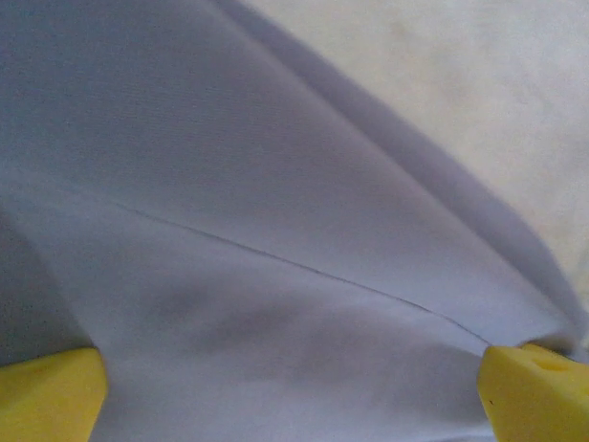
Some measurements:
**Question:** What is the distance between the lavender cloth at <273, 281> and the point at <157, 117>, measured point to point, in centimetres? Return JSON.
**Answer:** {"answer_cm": 5.7}

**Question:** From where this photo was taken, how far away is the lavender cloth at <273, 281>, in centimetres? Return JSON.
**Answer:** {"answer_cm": 11.2}

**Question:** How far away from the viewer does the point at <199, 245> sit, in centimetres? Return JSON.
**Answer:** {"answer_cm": 9.5}

